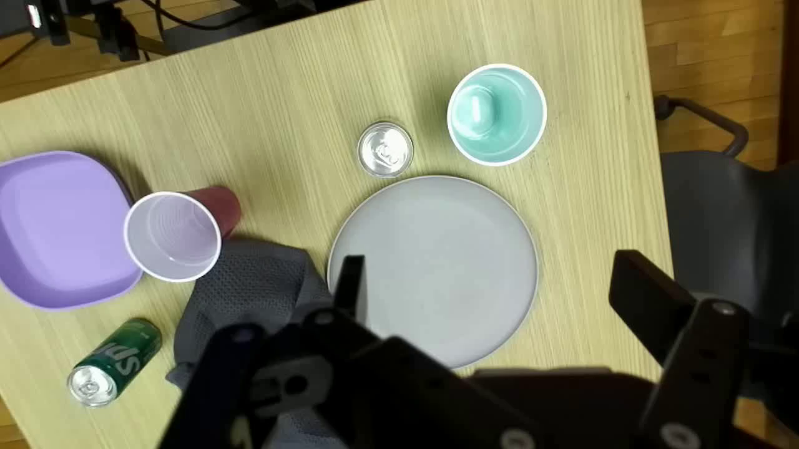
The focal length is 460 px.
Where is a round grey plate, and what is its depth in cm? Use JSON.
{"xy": [444, 268], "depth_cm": 58.5}
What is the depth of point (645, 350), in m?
0.63
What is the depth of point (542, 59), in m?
0.53
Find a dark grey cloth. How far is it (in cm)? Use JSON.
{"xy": [249, 287], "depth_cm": 55.0}
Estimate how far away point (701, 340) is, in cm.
9.9
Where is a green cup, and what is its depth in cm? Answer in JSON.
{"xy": [497, 115], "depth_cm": 53.8}
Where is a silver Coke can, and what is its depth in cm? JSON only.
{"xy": [384, 150], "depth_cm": 44.3}
